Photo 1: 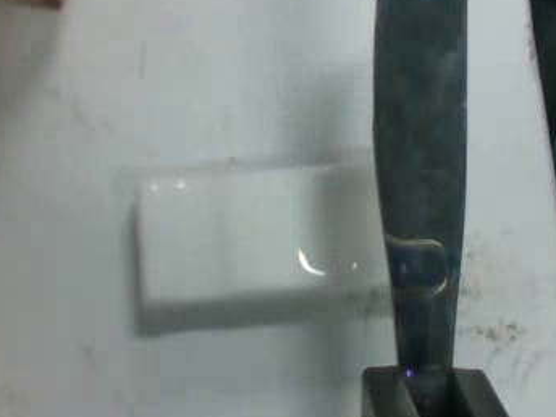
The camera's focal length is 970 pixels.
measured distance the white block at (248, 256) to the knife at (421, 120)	6.7 cm
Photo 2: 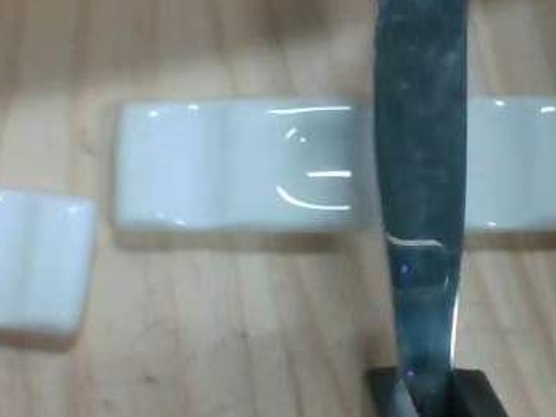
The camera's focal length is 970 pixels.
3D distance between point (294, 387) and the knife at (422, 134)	8.7 cm
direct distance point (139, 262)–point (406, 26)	10.2 cm
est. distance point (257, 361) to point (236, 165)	4.9 cm
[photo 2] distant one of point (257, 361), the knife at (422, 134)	point (257, 361)
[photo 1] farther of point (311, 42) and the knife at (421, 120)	point (311, 42)
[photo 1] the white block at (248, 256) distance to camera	23.1 cm
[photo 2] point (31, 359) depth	24.2 cm
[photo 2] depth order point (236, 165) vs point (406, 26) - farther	point (236, 165)
